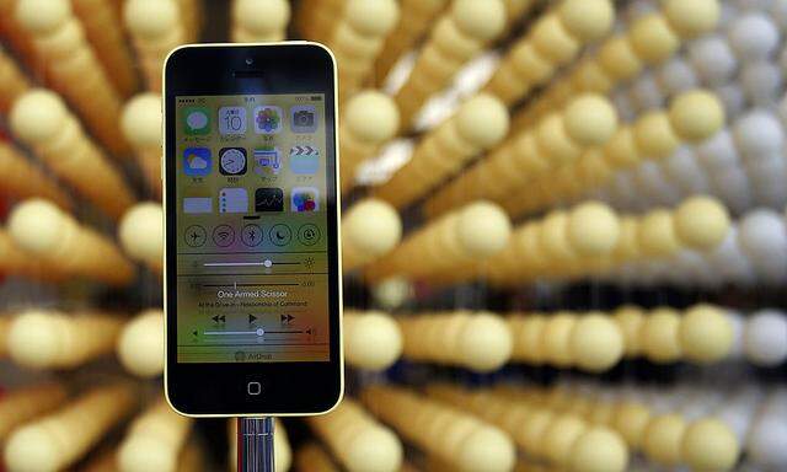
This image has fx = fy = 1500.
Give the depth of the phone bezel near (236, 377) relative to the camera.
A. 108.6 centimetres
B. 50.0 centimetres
B.
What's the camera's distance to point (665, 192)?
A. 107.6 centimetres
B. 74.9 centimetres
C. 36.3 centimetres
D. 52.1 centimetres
B.
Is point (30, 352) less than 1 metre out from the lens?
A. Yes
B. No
A.
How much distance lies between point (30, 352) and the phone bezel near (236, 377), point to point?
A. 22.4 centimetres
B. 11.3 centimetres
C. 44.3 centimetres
B.
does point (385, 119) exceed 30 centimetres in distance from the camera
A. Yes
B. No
A.
